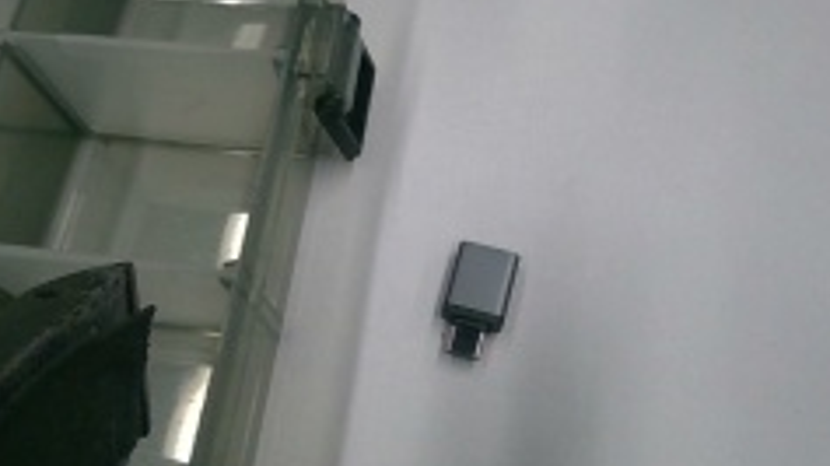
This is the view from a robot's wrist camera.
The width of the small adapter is 1.3 centimeters.
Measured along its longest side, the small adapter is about 2.5 centimeters.
